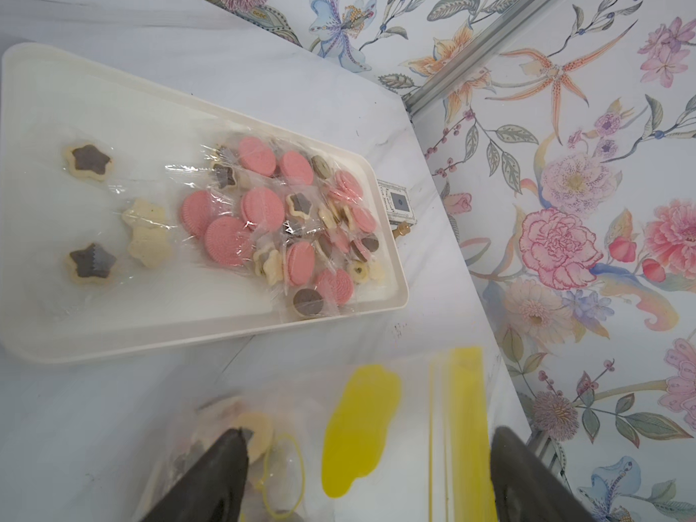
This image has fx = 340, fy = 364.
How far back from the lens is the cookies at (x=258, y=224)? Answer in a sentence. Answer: It's 12.7 inches away.
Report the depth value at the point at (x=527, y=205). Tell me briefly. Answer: Approximately 26.1 inches.
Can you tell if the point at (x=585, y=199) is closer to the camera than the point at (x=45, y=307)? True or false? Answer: False.
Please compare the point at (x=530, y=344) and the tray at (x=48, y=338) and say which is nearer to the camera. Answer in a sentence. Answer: The tray at (x=48, y=338) is nearer the lens.
